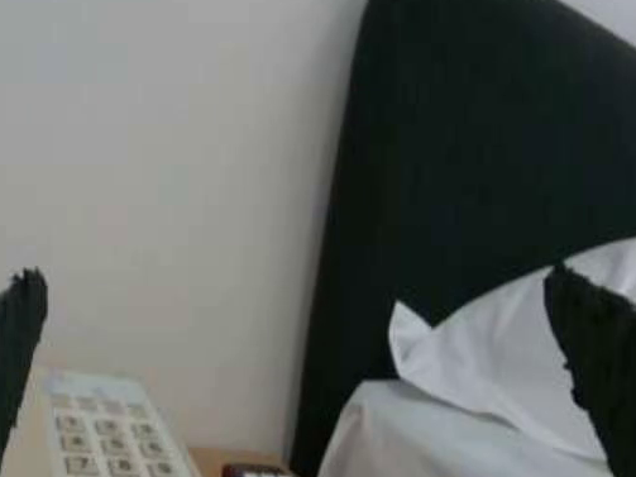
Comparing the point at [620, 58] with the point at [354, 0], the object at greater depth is the point at [620, 58].
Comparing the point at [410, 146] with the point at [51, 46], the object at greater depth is the point at [410, 146].
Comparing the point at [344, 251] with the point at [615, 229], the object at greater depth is the point at [615, 229].
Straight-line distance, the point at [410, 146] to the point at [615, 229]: 28 centimetres.
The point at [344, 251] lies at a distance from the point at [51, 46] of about 30 centimetres.
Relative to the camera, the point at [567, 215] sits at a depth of 70 centimetres.
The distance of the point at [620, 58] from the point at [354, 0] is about 32 centimetres.
